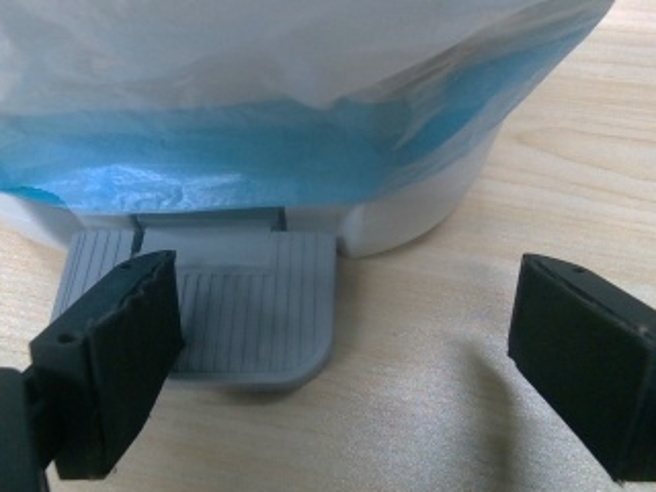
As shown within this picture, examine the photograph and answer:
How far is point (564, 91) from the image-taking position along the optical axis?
0.175 m

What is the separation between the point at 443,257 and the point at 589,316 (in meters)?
0.061

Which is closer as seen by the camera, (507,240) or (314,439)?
(314,439)

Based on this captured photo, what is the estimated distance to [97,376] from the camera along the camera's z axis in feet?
0.195

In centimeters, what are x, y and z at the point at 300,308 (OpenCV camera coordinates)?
(-0.6, 1.3, 9.4)

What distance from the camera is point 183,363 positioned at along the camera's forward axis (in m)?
0.087

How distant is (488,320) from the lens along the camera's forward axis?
121 millimetres

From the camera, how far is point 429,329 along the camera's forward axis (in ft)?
0.390

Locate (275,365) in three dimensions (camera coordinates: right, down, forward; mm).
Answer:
(-10, 24, 88)

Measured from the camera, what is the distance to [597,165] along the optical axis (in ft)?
0.502

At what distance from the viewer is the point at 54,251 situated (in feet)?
0.424

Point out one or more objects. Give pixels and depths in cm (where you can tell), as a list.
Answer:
- grey ribbed pedal (242,308): 9.4 cm
- white bag (210,62)

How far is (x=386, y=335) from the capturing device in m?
0.118

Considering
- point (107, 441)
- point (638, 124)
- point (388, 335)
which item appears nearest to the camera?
point (107, 441)

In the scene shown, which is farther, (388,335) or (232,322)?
(388,335)

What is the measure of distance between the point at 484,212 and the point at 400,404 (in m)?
0.067

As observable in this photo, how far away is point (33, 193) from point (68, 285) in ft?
0.071
